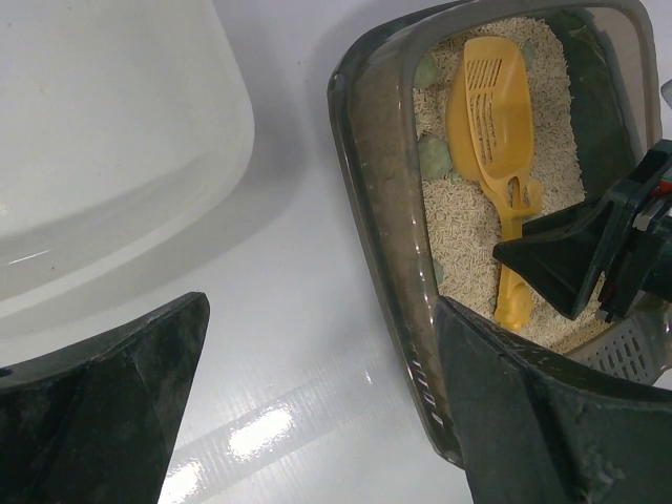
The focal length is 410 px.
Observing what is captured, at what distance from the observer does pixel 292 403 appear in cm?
33.6

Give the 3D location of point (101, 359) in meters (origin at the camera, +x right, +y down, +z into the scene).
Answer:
(-0.049, 0.022, 0.085)

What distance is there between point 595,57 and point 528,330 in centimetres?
24.4

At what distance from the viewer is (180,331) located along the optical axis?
0.124m

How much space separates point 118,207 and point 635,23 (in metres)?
0.398

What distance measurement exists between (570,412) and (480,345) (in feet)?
0.118

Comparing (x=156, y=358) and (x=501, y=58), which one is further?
(x=501, y=58)

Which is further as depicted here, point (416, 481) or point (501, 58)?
point (416, 481)

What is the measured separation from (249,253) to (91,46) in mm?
185

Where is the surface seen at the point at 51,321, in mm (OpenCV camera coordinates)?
(-200, 47, 287)

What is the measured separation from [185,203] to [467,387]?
25.8cm

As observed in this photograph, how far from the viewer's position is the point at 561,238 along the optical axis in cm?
27.2

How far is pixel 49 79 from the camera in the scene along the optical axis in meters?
0.283

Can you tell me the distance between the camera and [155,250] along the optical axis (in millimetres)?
306

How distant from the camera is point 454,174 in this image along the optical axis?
34.0cm

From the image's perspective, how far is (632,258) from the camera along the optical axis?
237 mm

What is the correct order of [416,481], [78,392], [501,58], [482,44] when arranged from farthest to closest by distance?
[416,481] > [501,58] > [482,44] > [78,392]

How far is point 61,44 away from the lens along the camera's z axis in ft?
0.934

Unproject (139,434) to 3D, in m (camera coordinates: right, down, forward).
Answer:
(-0.048, 0.044, 0.100)

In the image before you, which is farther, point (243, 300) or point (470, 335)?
point (243, 300)

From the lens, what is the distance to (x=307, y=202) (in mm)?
337

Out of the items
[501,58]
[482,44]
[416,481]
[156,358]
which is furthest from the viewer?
[416,481]

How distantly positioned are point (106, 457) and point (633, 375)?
0.406 metres
